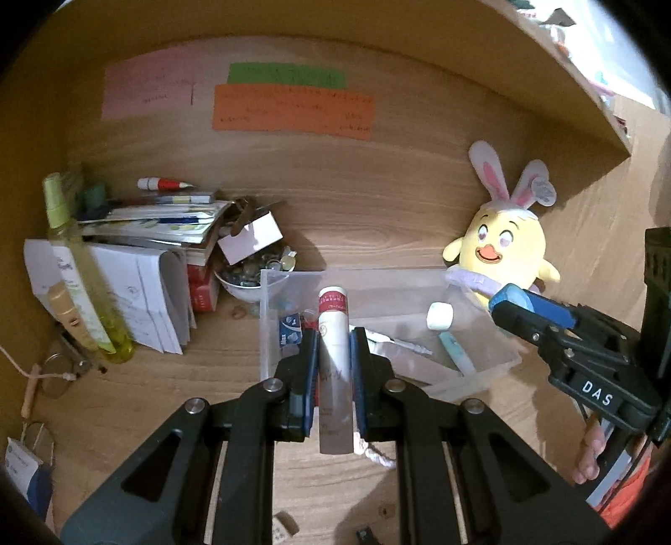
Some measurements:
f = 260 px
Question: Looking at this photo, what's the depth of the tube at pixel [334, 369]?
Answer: 10.6 centimetres

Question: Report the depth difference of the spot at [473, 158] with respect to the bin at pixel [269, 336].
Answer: 14.0 centimetres

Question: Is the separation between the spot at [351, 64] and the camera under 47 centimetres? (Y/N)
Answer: Y

